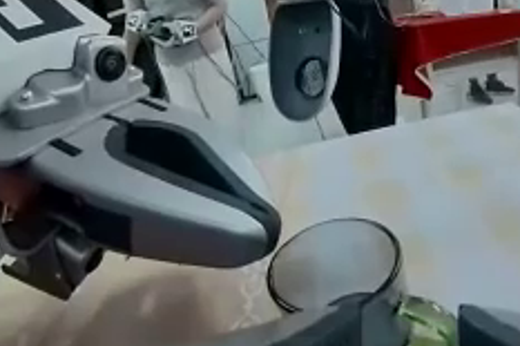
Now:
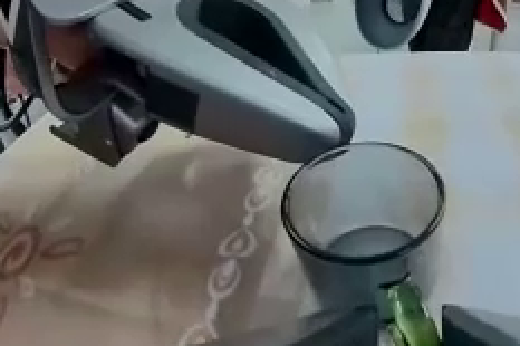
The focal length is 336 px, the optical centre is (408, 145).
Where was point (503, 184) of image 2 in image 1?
[458, 223]
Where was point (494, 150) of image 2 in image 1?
[444, 199]
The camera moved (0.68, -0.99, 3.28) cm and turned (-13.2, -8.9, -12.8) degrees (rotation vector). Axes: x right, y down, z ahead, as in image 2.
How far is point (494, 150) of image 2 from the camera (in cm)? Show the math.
Match in image 1: (444, 199)
Lens distortion: small
With the camera's turn undone = (444, 199) rotated by (13.2, 8.9, 12.8) degrees = (493, 135)
Shift in y = 135 - 150 = -15 px
Pixels from centre = 135 - 145 = -10 px
Depth = (focal length * move down - pixels from centre * move ahead) / shift = (336 * (-0.99) - (-10) * 3.28) / (-15) = (-332.64 - (-32.8)) / (-15) = -299.84 / (-15) = 20.0 cm
